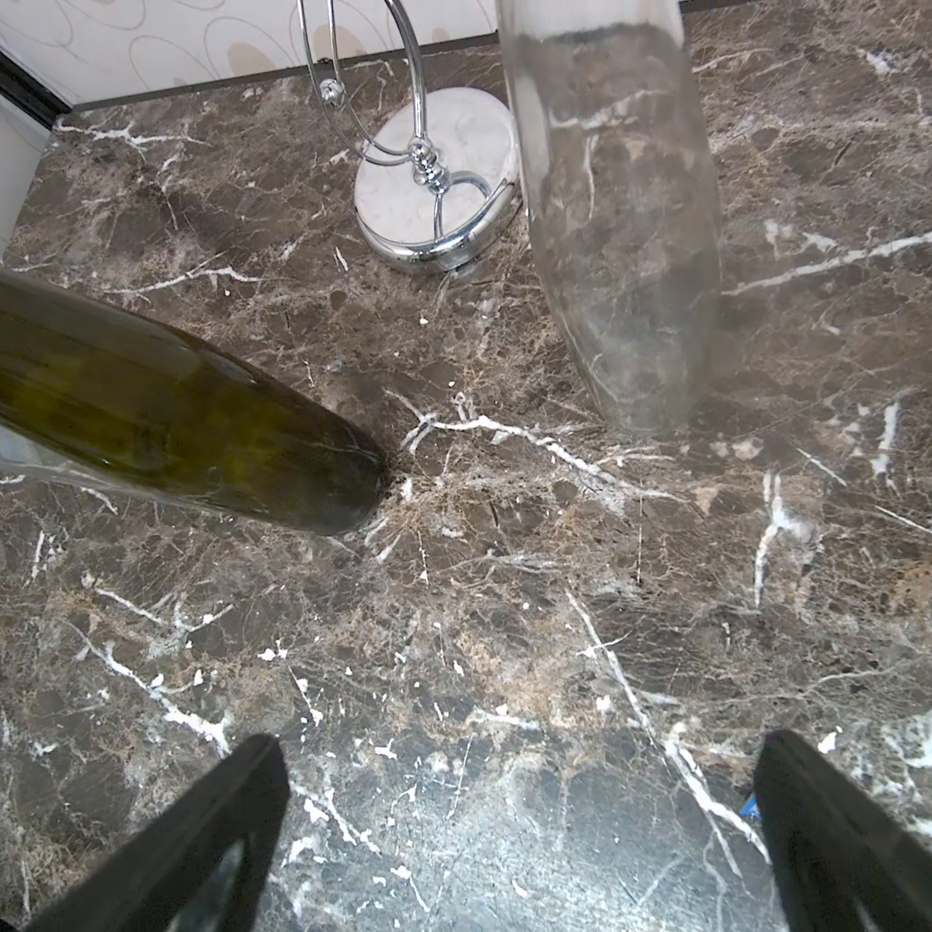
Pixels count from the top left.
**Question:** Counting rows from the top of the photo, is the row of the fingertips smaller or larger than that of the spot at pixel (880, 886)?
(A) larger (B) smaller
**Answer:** (B)

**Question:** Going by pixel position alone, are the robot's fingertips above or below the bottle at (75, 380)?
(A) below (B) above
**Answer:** (A)

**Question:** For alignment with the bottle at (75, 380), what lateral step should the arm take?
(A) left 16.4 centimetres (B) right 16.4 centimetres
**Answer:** (A)

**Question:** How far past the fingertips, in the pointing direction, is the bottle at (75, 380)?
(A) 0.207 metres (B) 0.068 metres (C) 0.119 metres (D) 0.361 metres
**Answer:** (C)

